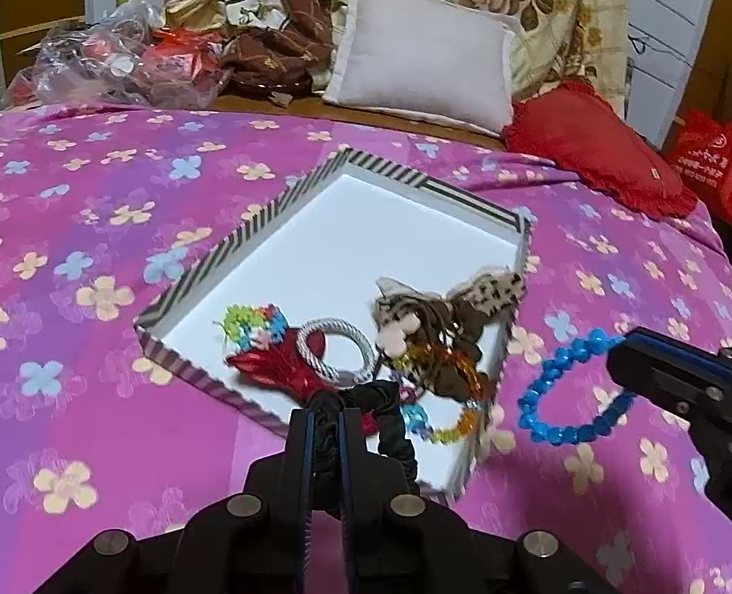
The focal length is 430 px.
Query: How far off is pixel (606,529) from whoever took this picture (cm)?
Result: 23.4 cm
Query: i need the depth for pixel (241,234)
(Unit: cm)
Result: 33.5 cm
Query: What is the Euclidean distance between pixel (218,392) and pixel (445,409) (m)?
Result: 0.153 m
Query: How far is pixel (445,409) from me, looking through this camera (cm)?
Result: 28.8 cm
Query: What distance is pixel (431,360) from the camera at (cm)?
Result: 29.0 cm
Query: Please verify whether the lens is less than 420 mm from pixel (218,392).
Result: yes
